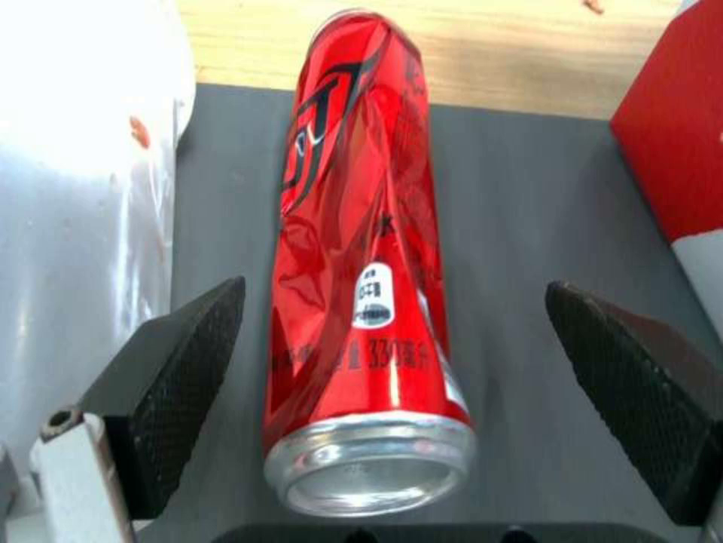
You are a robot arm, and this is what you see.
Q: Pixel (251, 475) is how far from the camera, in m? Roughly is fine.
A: The depth is 0.12 metres.
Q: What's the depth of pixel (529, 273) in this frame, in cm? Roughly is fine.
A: Pixel (529, 273) sits about 17 centimetres away.
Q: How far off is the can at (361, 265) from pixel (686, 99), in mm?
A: approx 169 millimetres
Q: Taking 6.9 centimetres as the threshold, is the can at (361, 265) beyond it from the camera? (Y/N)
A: Y.
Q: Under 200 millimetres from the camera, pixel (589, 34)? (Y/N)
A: N.
